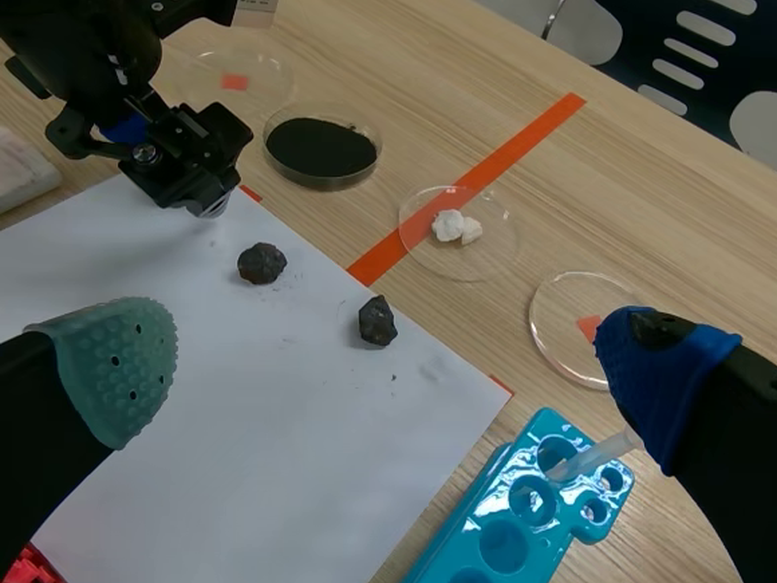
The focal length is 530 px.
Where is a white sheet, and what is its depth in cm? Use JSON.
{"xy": [299, 446], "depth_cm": 27.5}
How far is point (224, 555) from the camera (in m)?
0.241
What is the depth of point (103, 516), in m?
0.240
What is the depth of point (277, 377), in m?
0.294
